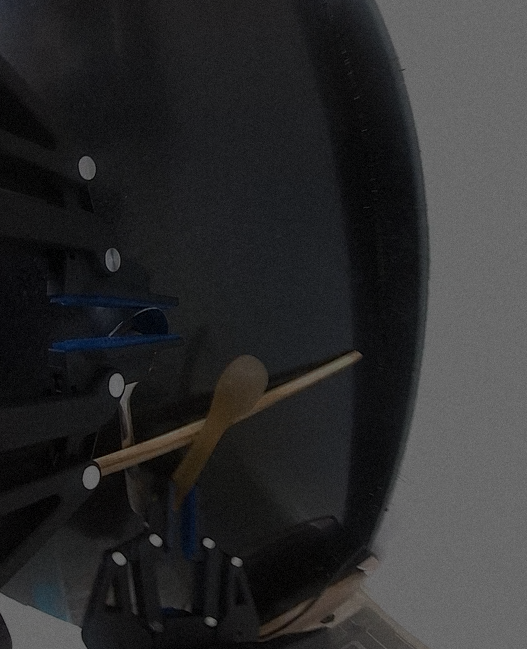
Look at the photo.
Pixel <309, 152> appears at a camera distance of 167 mm.
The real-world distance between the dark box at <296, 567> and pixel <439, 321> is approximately 468 mm.
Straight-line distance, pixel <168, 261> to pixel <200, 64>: 119 mm.
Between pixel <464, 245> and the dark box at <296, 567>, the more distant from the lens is the dark box at <296, 567>.
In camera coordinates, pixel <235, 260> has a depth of 169 mm.
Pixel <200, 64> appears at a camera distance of 115 mm.
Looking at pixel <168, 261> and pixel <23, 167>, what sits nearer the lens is pixel <23, 167>.
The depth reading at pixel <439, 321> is 217 mm.
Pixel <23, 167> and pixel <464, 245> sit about 240 mm from each other.
